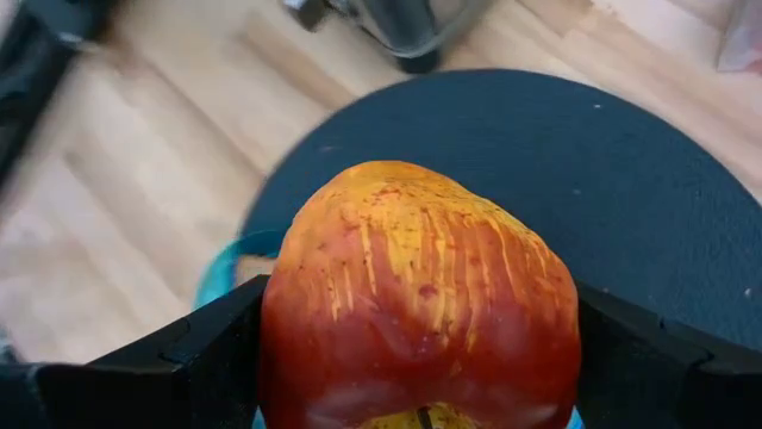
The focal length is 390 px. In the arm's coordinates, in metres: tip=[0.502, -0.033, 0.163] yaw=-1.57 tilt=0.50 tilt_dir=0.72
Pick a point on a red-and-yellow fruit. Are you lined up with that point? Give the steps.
Red-and-yellow fruit: pixel (416, 298)
Spot straight below the gripper: (414, 281)
Error right in the picture ≈ 0.011 m
Error up in the picture ≈ 0.004 m
Picture right, in the arm's axes = (cos(yaw), sin(yaw)) = (cos(-1.57), sin(-1.57)) = (0.001, -1.000)
Picture up, in the arm's axes = (-sin(yaw), cos(yaw)) = (1.000, 0.001)
Move = error right * picture right + error up * picture up = 0.011 * (0.001, -1.000) + 0.004 * (1.000, 0.001) = (0.004, -0.011) m
New position = tip + move = (0.502, -0.033) + (0.004, -0.011) = (0.506, -0.044) m
Length of the move = sqrt(0.004^2 + (-0.011)^2) = 0.012 m
Lined up (within 0.02 m)? 0.012 < 0.02, so yes
